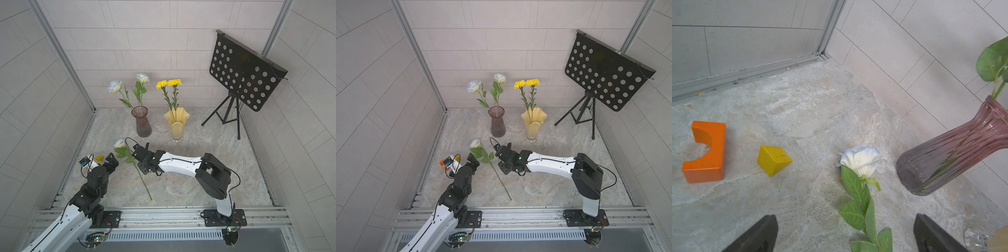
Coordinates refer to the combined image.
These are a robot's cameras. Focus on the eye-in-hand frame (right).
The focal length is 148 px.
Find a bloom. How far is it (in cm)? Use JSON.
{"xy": [859, 158], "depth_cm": 23.9}
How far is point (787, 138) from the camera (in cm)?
25.2
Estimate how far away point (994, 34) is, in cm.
40.2
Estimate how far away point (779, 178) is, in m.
0.209
